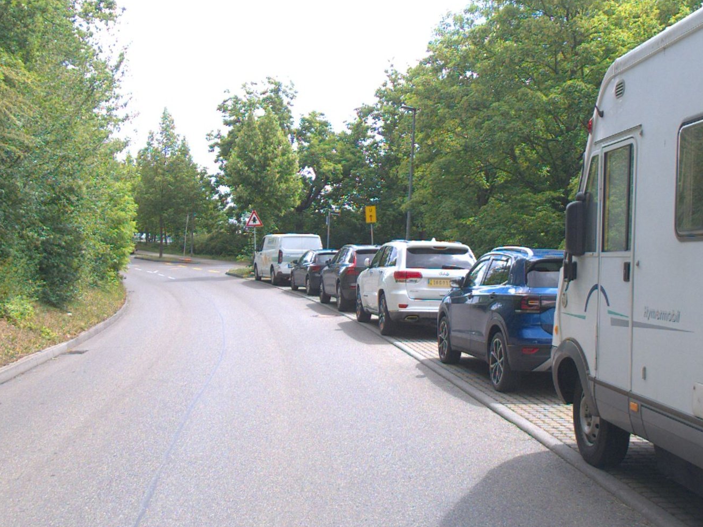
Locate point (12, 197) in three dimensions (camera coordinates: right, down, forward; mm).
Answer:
(-5969, -1104, 15140)

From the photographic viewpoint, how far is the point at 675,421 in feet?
15.6

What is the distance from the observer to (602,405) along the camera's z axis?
5877 mm

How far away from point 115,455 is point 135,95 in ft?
40.3

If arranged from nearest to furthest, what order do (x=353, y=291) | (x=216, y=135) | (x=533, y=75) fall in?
(x=353, y=291) < (x=533, y=75) < (x=216, y=135)

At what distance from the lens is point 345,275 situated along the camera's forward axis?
22.1 metres

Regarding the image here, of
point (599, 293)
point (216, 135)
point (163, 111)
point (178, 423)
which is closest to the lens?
point (599, 293)

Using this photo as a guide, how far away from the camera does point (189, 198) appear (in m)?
58.7

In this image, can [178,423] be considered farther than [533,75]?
No

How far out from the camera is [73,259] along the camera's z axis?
1768cm

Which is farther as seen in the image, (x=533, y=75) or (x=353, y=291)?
(x=533, y=75)

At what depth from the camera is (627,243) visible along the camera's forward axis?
5.63 metres

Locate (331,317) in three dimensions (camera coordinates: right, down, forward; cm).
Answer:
(-48, 125, 2098)

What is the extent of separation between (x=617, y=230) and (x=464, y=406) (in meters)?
3.56

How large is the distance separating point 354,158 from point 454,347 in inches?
1868

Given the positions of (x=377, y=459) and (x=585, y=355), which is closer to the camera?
(x=585, y=355)

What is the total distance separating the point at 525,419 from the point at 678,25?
4.03 metres

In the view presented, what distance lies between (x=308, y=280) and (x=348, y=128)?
3845cm

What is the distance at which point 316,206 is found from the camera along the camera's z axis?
207 ft

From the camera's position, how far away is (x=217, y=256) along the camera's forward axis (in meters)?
60.9

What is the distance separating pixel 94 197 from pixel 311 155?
3959 centimetres

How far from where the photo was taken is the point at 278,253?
33630 mm

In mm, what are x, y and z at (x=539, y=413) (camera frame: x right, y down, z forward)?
(1797, 1371, 8322)
